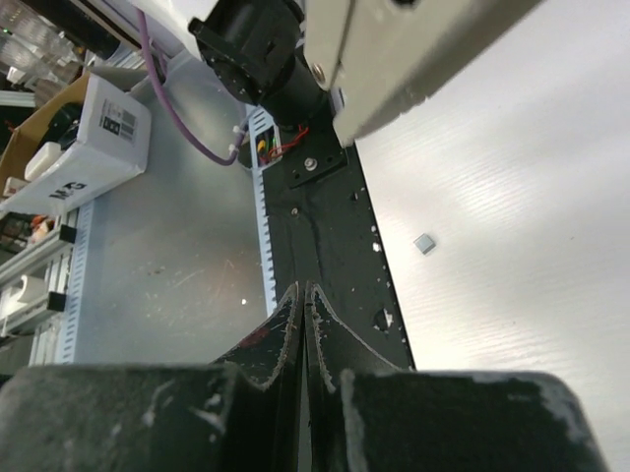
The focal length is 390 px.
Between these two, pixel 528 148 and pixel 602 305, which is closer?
pixel 602 305

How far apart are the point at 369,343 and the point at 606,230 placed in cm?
18.6

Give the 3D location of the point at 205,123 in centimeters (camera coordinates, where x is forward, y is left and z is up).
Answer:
(55.2, 15.7, 16.7)

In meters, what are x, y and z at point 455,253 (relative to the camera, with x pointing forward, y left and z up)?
(0.303, -0.111, -0.011)

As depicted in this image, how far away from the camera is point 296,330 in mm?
96

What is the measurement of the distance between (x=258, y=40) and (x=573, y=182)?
0.895 feet

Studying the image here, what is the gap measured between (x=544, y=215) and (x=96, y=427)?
1.016 ft

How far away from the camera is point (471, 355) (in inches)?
10.77

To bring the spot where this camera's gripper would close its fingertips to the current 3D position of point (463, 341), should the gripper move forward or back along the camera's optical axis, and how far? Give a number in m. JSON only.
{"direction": "forward", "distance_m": 0.131}

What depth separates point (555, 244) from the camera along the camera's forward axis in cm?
26.8

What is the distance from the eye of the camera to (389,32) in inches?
2.96

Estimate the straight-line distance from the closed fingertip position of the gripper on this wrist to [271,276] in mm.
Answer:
247

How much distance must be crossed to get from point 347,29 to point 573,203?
25.2 centimetres

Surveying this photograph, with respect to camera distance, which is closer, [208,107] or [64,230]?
[208,107]

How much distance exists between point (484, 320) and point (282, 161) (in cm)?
26.7

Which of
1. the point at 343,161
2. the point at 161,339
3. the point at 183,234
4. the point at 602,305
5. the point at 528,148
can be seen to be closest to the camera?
the point at 602,305

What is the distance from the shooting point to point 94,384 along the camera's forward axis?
0.032 m

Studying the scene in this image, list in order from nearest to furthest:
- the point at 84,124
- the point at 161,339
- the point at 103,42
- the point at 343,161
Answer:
the point at 343,161 → the point at 161,339 → the point at 84,124 → the point at 103,42

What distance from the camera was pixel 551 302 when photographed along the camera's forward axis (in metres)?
0.257

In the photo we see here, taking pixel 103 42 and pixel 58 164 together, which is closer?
pixel 58 164

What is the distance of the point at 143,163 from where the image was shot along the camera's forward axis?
58.8cm

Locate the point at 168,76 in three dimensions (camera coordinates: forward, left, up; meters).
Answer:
(0.658, 0.251, 0.281)

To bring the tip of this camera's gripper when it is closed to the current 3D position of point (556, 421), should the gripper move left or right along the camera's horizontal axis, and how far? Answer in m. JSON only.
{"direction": "right", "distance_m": 0.023}

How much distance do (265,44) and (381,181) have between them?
0.521ft

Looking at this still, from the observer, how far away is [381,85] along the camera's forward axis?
8.3 centimetres

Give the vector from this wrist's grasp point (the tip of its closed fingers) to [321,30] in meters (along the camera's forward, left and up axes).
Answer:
(-0.050, -0.005, 0.074)

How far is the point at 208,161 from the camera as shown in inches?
20.32
